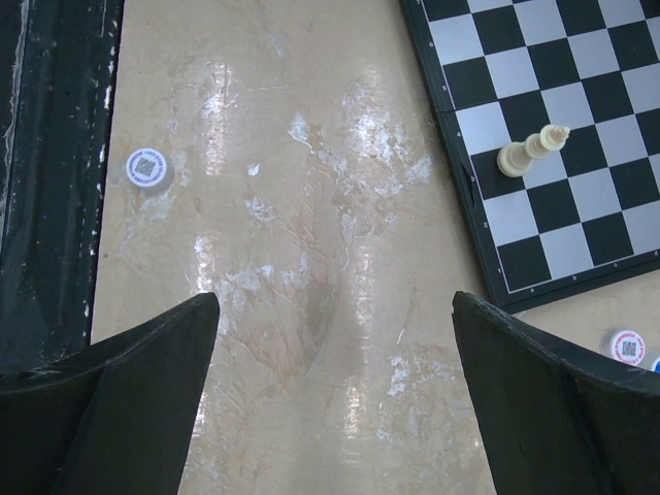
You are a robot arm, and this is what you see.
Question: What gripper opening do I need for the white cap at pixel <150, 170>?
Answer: 2.8 centimeters wide.

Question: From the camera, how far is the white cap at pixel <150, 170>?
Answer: 28.9 centimeters, roughly.

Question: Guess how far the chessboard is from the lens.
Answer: Approximately 31.0 centimeters.

